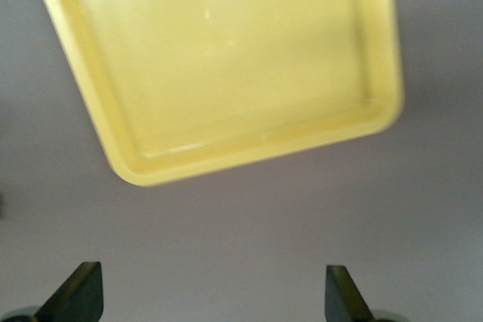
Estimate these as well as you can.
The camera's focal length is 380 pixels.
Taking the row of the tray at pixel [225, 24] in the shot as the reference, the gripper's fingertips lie below it.
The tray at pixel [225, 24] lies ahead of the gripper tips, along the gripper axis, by 268 millimetres.
